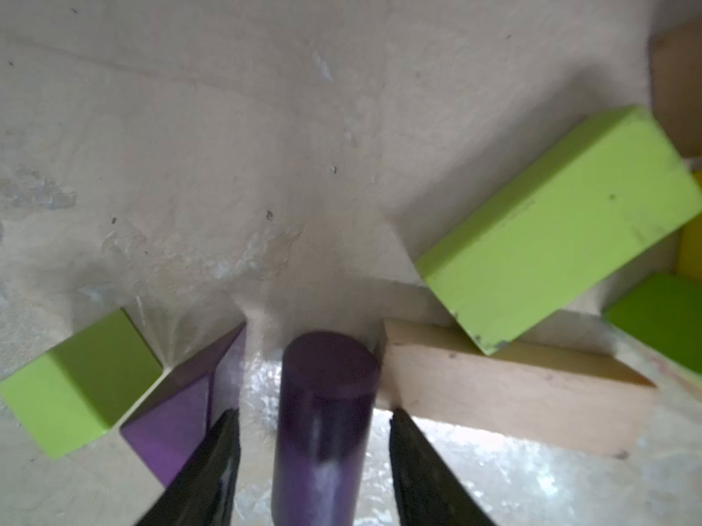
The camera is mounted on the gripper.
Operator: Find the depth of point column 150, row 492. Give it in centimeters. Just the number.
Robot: 13.0
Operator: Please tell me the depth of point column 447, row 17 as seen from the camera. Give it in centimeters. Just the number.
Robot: 8.0
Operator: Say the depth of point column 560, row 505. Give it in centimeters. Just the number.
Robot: 12.2
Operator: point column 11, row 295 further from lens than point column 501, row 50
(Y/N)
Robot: Y
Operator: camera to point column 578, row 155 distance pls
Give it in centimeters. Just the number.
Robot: 7.5
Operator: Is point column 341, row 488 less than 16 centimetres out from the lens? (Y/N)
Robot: Y
